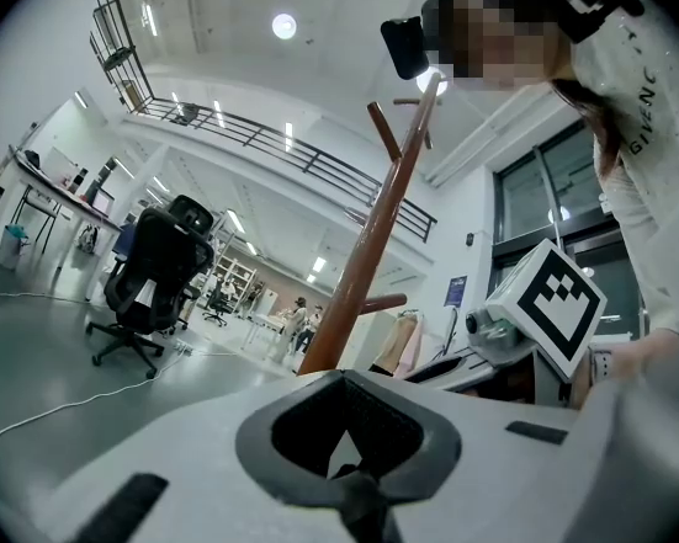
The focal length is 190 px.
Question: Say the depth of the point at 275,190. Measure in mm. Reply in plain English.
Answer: From where the picture was taken, the point at 275,190 is about 2780 millimeters away.

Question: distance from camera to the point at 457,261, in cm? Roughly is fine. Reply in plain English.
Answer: In camera coordinates, the point at 457,261 has a depth of 265 centimeters.

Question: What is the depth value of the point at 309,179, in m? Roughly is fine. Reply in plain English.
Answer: The range from the camera to the point at 309,179 is 2.93 meters.

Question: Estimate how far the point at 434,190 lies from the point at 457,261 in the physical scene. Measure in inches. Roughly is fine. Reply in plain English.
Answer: The segment joining the point at 457,261 and the point at 434,190 has a length of 88 inches.

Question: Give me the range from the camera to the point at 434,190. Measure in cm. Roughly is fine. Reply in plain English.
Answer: From the lens, the point at 434,190 is about 395 centimeters away.

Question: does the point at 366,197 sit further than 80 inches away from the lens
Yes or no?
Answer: yes

